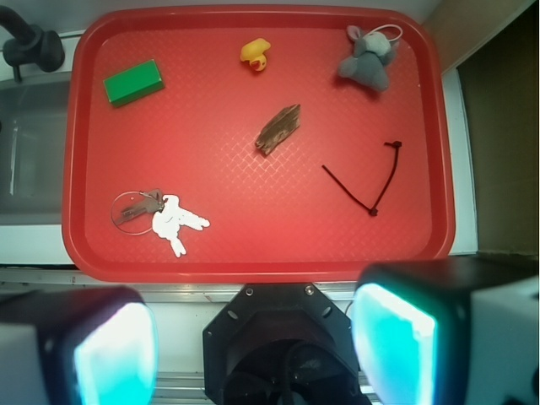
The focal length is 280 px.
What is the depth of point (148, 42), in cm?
30.5
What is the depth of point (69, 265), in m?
0.284
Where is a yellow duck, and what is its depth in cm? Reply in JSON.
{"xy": [255, 54], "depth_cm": 29.0}
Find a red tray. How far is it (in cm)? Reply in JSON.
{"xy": [253, 265], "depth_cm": 28.6}
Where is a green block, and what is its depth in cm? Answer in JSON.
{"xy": [133, 82], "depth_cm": 29.0}
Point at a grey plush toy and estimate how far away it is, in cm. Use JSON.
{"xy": [367, 57], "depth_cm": 27.1}
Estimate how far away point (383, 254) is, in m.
0.294
